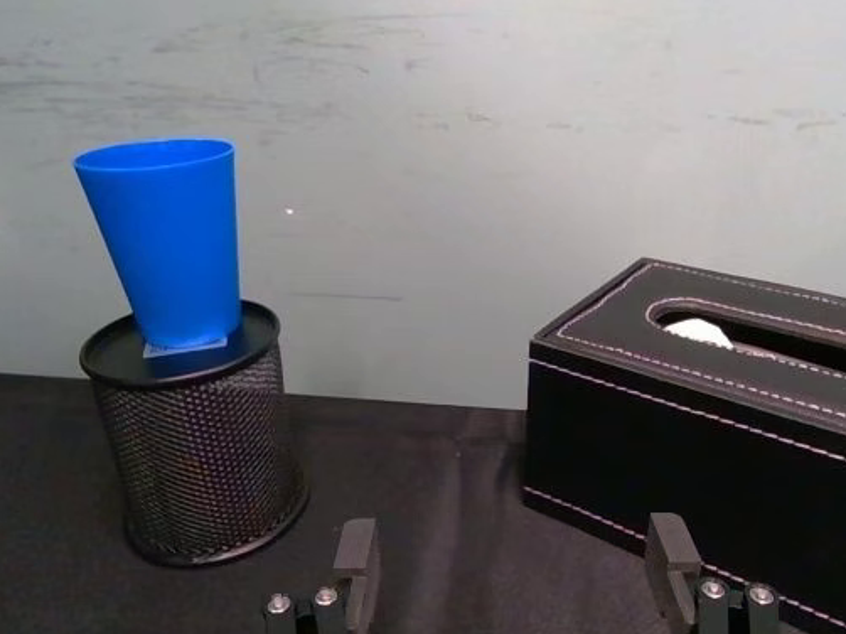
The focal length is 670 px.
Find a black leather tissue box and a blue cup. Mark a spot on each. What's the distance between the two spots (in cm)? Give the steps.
Black leather tissue box: pixel (823, 451), depth ≈ 22.9 cm
Blue cup: pixel (164, 196), depth ≈ 25.4 cm
Offset across the image ≈ 25.7 cm
Depth offset = 25.4 − 22.9 = 2.5 cm
Total distance = √(offset across the image² + depth offset²) = √(25.7² + 2.5²) = 25.8 cm
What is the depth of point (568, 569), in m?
0.294
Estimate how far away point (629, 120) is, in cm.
56.9
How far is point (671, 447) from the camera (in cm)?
26.7
